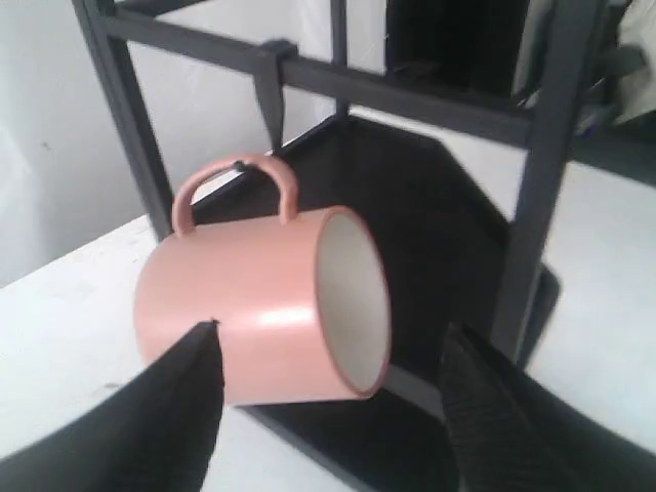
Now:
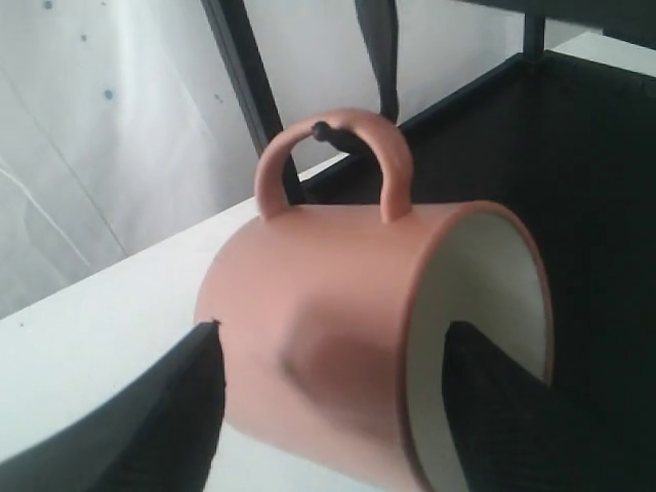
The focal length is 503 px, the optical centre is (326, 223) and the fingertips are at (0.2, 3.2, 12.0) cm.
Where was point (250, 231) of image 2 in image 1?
[171, 247]
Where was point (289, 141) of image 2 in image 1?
[206, 175]
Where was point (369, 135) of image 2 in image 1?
[269, 169]
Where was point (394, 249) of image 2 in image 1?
[297, 240]
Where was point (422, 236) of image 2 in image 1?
[313, 230]
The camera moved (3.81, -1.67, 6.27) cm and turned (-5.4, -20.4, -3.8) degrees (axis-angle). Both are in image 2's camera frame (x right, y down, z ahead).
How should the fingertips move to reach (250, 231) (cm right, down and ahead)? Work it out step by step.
Match in image 1: (171, 247)
Lens distortion: small
With the camera's turn undone = (171, 247) rotated by (5.4, 20.4, 3.8) degrees = (355, 195)
Shift in x = 355 - 250 = 105 px
Pixels from centre = 355 - 326 = 29 px
Depth = (focal length * move right - pixels from centre * move ahead) / shift = (503 * 3.81 - 29 * 6.27) / 105 = (1916.43 - 181.83) / 105 = 1734.6 / 105 = 16.5 cm
Right of the camera = (x - centre x) * depth / focal length = (250 - 326) * 16.5 / 503 = -2.5 cm
Down from the camera = (y - centre y) * depth / focal length = (231 - 223) * 16.5 / 503 = 0.3 cm
Offset = (right, down, depth) - fingertips = (-2.5, 0.3, 16.5) - (0.2, 3.2, 12.0) = (-2.7, -2.9, 4.5) cm
Would the fingertips close on that exact spot? no
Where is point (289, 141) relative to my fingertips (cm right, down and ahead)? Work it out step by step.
Match in image 1: (206, 175)
Lens distortion: small
With the camera's turn undone = (206, 175) rotated by (5.4, 20.4, 3.8) degrees = (392, 126)
Shift in x = 392 - 289 = 103 px
Pixels from centre = 392 - 326 = 66 px
Depth = (focal length * move right - pixels from centre * move ahead) / shift = (503 * 3.81 - 66 * 6.27) / 103 = (1916.43 - 413.82) / 103 = 1502.61 / 103 = 14.6 cm
Right of the camera = (x - centre x) * depth / focal length = (289 - 326) * 14.6 / 503 = -1.1 cm
Down from the camera = (y - centre y) * depth / focal length = (141 - 223) * 14.6 / 503 = -2.4 cm
Offset = (right, down, depth) - fingertips = (-1.1, -2.4, 14.6) - (0.2, 3.2, 12.0) = (-1.3, -5.6, 2.6) cm
Would the fingertips close on that exact spot? no
